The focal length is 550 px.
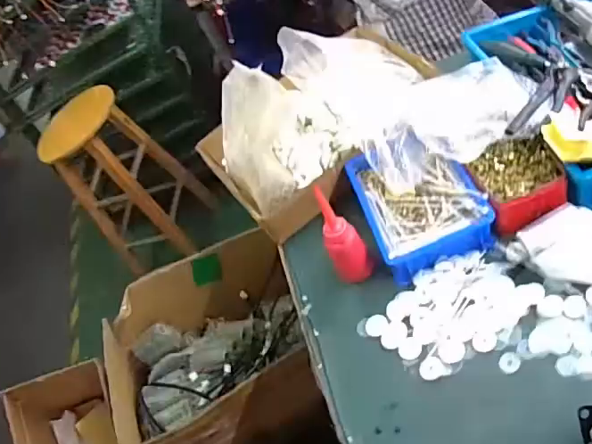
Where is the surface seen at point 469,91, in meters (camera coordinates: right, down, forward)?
(0.242, -0.194, 0.750)

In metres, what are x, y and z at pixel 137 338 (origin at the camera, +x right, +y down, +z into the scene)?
(-0.337, 0.230, 1.095)

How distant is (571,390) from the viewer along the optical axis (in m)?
0.547

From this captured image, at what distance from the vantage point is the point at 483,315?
2.093 ft

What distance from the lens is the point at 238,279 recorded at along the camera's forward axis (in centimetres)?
117.4

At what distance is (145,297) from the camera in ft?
3.490

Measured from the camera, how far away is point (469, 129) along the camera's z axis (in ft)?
2.319

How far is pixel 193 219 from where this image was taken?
1.960m

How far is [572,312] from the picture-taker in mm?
594

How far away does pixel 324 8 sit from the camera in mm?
1773

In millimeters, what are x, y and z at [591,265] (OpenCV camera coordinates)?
(363, 49, 606)

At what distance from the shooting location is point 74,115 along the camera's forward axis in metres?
1.520
